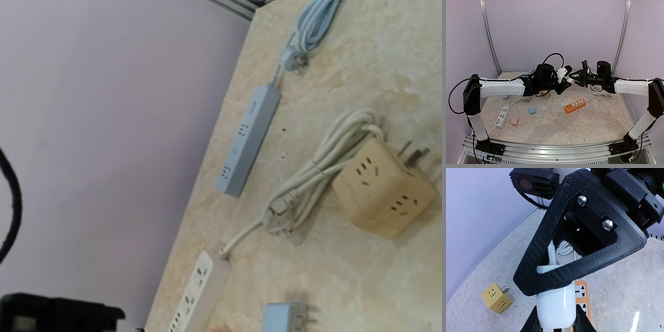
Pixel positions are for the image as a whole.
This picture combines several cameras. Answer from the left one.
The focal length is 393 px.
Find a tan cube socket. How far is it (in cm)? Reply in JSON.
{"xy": [384, 189], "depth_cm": 28.0}
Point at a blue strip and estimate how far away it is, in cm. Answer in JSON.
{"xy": [249, 139], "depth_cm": 57.6}
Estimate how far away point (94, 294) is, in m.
0.780
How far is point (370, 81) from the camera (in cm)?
40.5
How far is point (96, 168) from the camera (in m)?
0.752
